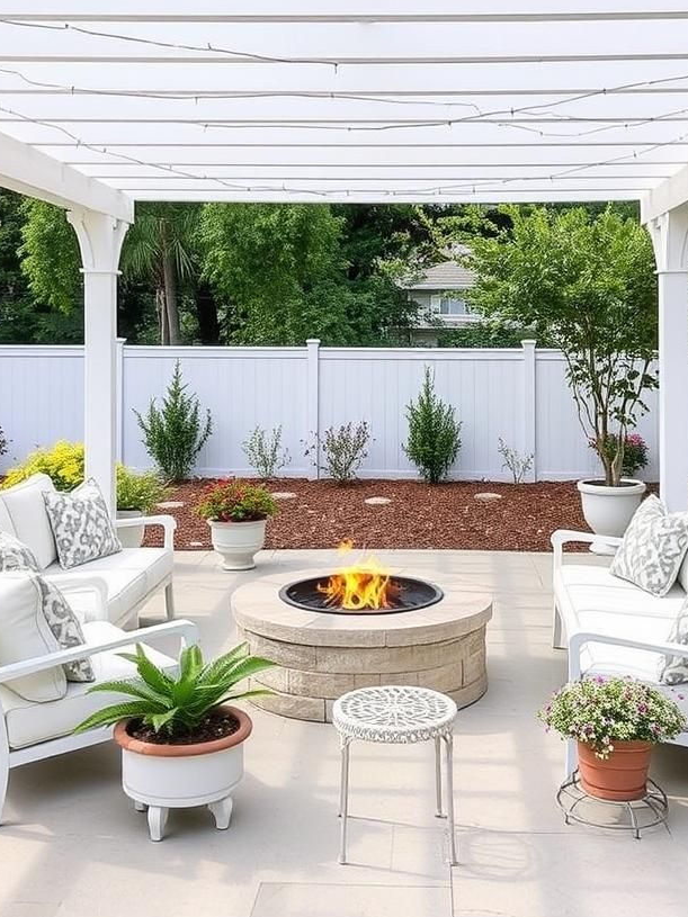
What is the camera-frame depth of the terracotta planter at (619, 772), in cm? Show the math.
Edge pixels: (577, 769), (649, 769)
Real size parallel to the image plane ≈ 27.3 cm
Size in the image = 649 - 577 = 72 px
Focal length ≈ 1070 px
Depth = focal length · real size / size in the image = 1070 · 27.3 / 72 = 405.7 cm
